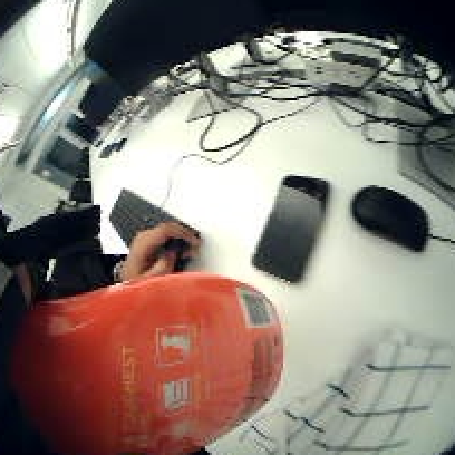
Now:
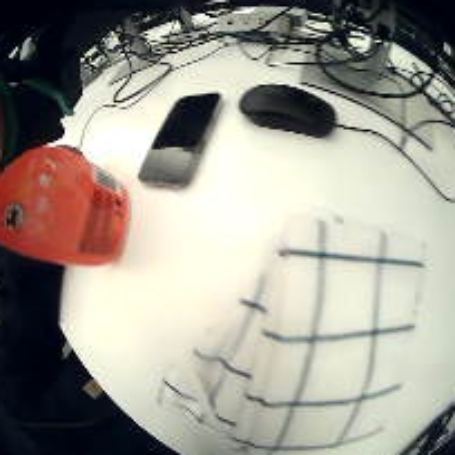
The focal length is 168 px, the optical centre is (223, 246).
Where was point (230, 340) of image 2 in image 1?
[315, 408]
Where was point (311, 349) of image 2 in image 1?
[365, 419]
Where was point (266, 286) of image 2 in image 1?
[350, 377]
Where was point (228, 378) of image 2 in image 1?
[305, 430]
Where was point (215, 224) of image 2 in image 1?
[321, 323]
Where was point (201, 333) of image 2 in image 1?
[293, 400]
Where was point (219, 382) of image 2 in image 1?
[297, 432]
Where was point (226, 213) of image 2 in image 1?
[331, 316]
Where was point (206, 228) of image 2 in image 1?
[313, 326]
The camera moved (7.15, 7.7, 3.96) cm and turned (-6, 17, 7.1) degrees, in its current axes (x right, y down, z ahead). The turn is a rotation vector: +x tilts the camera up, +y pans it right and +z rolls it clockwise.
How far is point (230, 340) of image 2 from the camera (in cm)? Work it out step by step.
In image 1: (315, 408)
Lens distortion: too large to triangulate
Estimated depth ≈ 13.0 cm
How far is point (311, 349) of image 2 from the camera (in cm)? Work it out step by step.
In image 1: (365, 419)
Lens distortion: too large to triangulate
Estimated depth ≈ 10.1 cm
